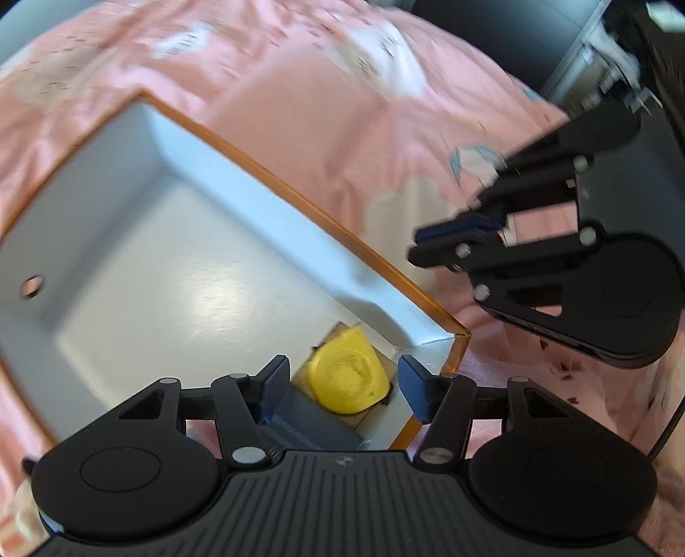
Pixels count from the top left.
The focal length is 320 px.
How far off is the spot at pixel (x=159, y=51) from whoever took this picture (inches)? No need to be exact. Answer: 16in.
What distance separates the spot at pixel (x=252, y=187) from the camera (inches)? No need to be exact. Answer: 8in.
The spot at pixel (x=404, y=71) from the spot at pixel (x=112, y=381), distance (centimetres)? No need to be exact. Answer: 55cm.
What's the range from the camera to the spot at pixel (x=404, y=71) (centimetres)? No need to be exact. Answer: 41cm.
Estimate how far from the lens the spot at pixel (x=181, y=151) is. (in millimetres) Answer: 224mm.
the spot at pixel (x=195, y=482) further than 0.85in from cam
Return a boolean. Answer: True
